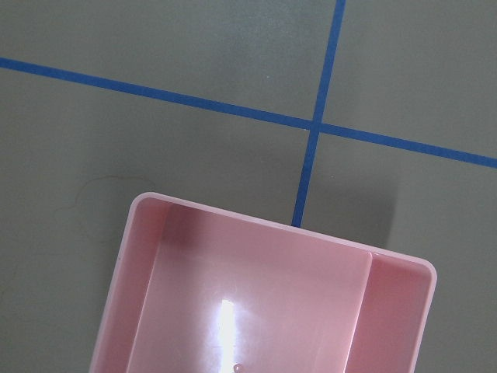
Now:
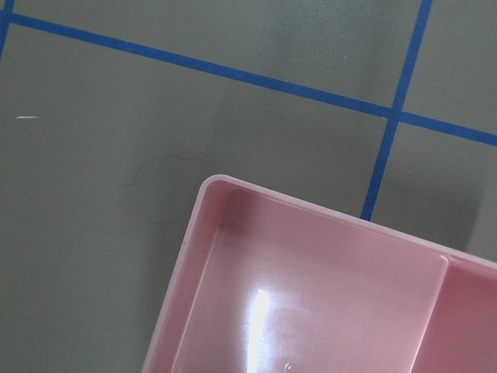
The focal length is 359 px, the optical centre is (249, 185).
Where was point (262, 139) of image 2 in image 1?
[196, 155]
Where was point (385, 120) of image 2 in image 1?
[307, 131]
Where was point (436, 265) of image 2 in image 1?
[361, 260]
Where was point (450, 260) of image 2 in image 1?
[374, 255]
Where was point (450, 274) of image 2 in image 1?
[374, 267]
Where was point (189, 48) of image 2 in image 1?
[122, 73]
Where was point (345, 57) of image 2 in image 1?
[268, 76]
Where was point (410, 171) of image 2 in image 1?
[333, 176]
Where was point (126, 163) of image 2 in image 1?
[66, 186]
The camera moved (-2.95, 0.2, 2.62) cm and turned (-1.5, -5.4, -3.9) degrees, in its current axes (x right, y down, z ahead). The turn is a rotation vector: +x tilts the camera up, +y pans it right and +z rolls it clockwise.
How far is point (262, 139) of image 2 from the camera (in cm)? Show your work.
In image 1: (196, 155)
Lens distortion: small
Without the rotation = (196, 155) rotated by (1.5, 5.4, 3.9) degrees = (233, 143)
Parallax in x = 233 - 262 = -29 px
Pixels from centre = 233 - 249 = -16 px
Depth = (focal length * move right - pixels from centre * move ahead) / parallax = (359 * (-2.95) - (-16) * 2.62) / (-29) = (-1059.05 - (-41.92)) / (-29) = -1017.13 / (-29) = 35.1 cm
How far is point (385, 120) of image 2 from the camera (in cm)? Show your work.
In image 1: (307, 131)
Lens distortion: small
Without the rotation = (307, 131) rotated by (1.5, 5.4, 3.9) degrees = (347, 125)
Parallax in x = 347 - 385 = -38 px
Pixels from centre = 347 - 249 = 98 px
Depth = (focal length * move right - pixels from centre * move ahead) / parallax = (359 * (-2.95) - 98 * 2.62) / (-38) = (-1059.05 - 256.76) / (-38) = -1315.81 / (-38) = 34.6 cm
